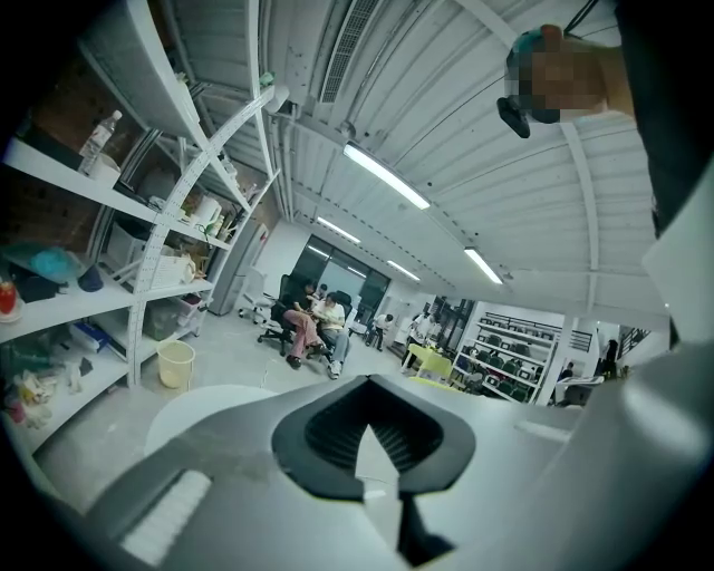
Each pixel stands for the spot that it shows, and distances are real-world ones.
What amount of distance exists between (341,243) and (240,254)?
2.869 meters

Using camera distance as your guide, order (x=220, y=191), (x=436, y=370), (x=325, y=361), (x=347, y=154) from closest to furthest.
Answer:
1. (x=220, y=191)
2. (x=347, y=154)
3. (x=325, y=361)
4. (x=436, y=370)

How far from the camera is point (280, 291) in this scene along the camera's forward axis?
7.425ft

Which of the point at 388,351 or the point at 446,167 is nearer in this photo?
the point at 446,167

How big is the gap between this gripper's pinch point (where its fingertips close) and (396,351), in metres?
5.173

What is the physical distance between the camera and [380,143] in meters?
1.613

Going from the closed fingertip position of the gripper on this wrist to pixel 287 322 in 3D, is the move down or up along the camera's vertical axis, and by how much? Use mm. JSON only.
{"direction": "down", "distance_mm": 380}

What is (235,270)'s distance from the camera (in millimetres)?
1985

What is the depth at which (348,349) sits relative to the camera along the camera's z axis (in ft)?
7.038

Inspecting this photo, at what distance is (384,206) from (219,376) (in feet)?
10.692

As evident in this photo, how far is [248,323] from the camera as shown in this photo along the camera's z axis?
2281 mm

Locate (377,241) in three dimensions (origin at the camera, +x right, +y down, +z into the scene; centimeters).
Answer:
(39.6, -118.3, 405.4)

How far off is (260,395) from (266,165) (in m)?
1.736

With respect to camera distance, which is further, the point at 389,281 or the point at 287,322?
the point at 389,281

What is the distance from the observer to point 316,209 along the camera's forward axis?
12.972 ft

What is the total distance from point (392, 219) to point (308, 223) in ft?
8.382

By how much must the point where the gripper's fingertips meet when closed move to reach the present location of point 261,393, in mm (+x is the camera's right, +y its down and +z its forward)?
(-333, 285, 342)

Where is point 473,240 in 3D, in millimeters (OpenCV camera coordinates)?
(1872, -823, 2468)

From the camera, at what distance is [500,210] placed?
164.8cm

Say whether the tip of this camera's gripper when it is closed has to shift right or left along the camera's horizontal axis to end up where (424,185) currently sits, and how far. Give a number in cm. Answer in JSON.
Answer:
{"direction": "right", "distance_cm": 83.5}

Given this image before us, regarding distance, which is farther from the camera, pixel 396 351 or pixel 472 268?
pixel 396 351

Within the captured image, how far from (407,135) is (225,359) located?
113.96 inches

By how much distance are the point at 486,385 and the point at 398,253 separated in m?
3.581

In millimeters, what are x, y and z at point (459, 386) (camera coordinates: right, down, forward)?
(1943, 1940, 2824)

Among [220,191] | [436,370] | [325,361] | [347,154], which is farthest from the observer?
[436,370]

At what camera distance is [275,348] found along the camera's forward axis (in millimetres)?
2035

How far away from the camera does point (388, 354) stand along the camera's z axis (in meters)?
4.723
